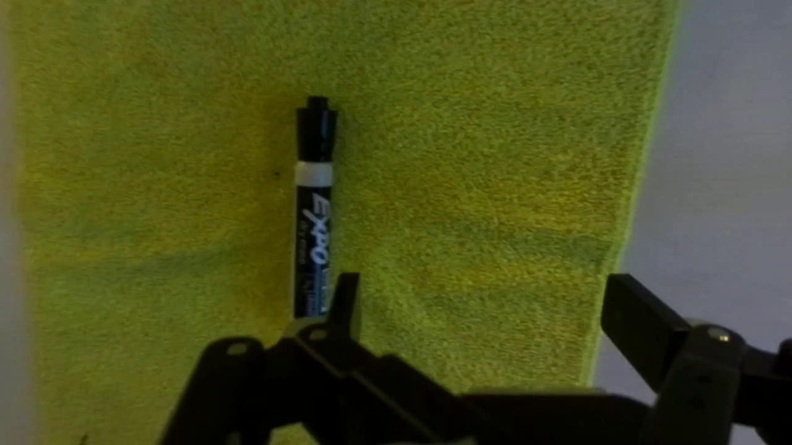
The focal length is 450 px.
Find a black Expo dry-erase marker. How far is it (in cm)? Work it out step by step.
Pixel: (314, 211)
Edge pixels: (295, 207), (331, 208)
Size in pixels = √((331 - 295)² + (208 - 207)²) = 36 px
Real size ≈ 1.6 cm
Distance from the camera = focal length · real size / size in pixels = 450 · 1.6 / 36 = 20.0 cm
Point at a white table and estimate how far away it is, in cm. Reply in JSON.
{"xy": [711, 155], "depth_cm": 18.5}
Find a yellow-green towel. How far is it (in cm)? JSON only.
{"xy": [470, 155], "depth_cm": 20.5}
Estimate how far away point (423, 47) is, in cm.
19.9
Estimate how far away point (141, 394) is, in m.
0.281
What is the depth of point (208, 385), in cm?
9.4
